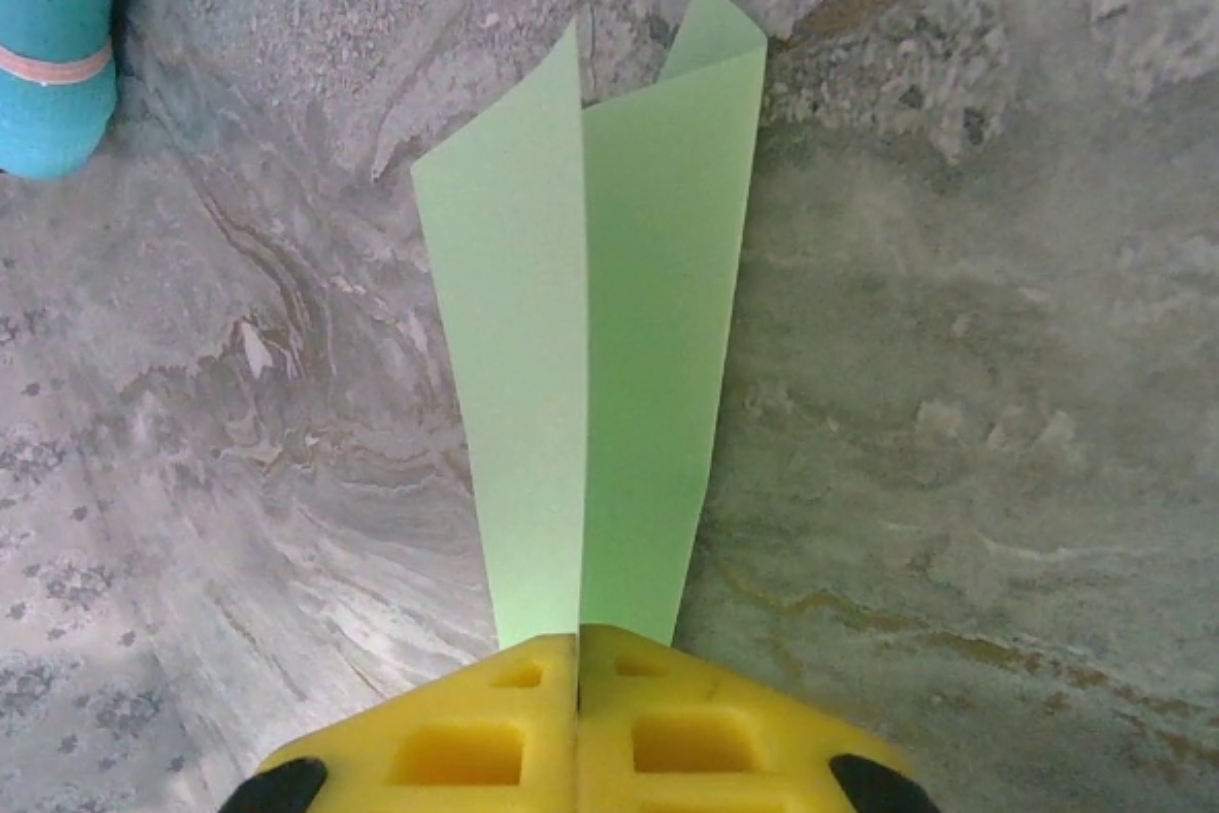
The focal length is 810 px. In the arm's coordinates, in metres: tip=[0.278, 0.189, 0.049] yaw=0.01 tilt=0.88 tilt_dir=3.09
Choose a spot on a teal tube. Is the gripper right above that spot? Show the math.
Teal tube: pixel (34, 75)
Where the gripper would land: (763, 555)
Error right in the picture ≈ -0.242 m
Error up in the picture ≈ 0.060 m
Picture right, in the arm's axes = (cos(yaw), sin(yaw)) = (cos(0.01), sin(0.01)) = (1.000, 0.010)
Picture up, in the arm's axes = (-sin(yaw), cos(yaw)) = (-0.010, 1.000)
Move = error right × picture right + error up × picture up = -0.242 × (1.000, 0.010) + 0.060 × (-0.010, 1.000) = (-0.243, 0.058) m
New position = tip + move = (0.278, 0.189) + (-0.243, 0.058) = (0.035, 0.247) m
Length of the move = √((-0.243)² + 0.058²) = 0.250 m
Lined up (within 0.02 m)? 0.250 ≥ 0.02, so no
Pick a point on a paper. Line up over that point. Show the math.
Paper: pixel (582, 232)
Where the gripper would land: (763, 555)
Error right in the picture ≈ -0.033 m
Error up in the picture ≈ 0.041 m
Picture right, in the arm's axes = (cos(yaw), sin(yaw)) = (cos(0.01), sin(0.01)) = (1.000, 0.010)
Picture up, in the arm's axes = (-sin(yaw), cos(yaw)) = (-0.010, 1.000)
Move = error right × picture right + error up × picture up = -0.033 × (1.000, 0.010) + 0.041 × (-0.010, 1.000) = (-0.033, 0.041) m
New position = tip + move = (0.278, 0.189) + (-0.033, 0.041) = (0.245, 0.230) m
Length of the move = √((-0.033)² + 0.041²) = 0.053 m
Lined up before the move (within 0.02 m)? 0.053 ≥ 0.02, so no
